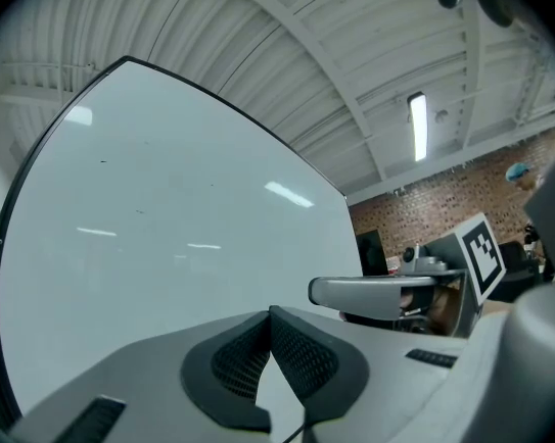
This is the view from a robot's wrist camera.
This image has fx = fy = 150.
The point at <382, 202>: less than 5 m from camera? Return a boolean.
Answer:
True
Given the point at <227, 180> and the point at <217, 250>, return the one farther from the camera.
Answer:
point at <227, 180>
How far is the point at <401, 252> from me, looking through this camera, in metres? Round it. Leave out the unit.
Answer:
2.19
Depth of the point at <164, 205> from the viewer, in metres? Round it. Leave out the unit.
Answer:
0.18
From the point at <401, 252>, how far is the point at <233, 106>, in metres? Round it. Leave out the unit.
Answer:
2.97
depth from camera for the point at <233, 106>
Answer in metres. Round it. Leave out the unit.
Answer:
0.38
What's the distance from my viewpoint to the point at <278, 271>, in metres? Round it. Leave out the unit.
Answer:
0.30
